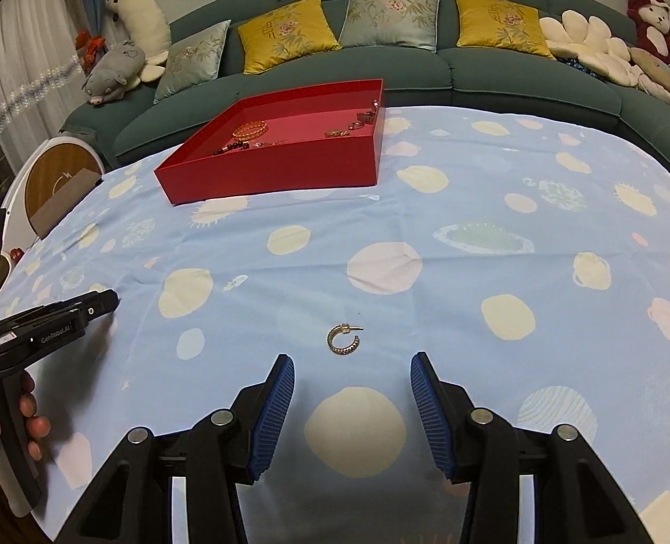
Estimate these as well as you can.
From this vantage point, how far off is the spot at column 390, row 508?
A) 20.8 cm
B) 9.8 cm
B)
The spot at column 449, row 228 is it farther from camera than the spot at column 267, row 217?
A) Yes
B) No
B)
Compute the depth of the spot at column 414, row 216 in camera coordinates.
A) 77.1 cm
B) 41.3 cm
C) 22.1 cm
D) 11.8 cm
C)
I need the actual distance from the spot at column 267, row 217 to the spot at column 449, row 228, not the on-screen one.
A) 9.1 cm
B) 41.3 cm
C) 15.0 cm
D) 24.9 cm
C)
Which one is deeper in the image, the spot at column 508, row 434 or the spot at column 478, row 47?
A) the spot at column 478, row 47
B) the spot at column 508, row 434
A)
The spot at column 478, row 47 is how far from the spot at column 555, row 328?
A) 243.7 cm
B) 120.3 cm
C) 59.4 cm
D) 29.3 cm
B)
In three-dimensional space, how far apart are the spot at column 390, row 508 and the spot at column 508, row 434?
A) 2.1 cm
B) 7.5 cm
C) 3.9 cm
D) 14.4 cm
B)
